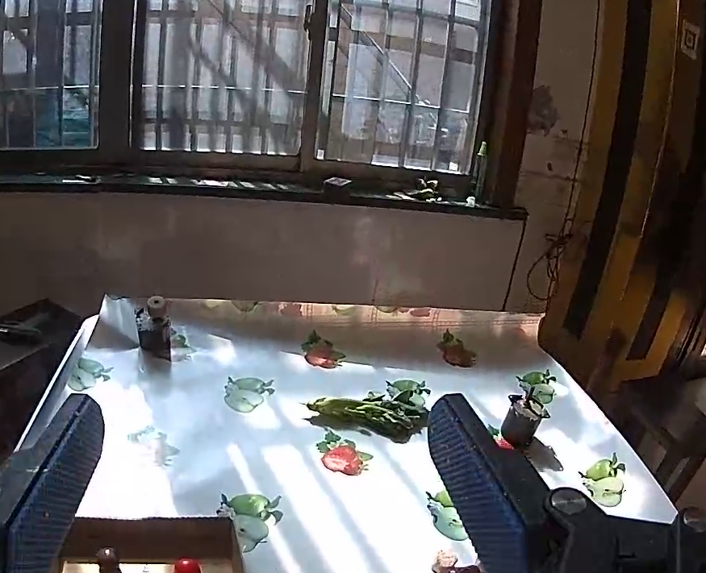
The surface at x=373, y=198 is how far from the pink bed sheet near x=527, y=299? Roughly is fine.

No pink bed sheet visible

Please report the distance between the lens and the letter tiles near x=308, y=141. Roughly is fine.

Not in the image

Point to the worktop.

x=350, y=528

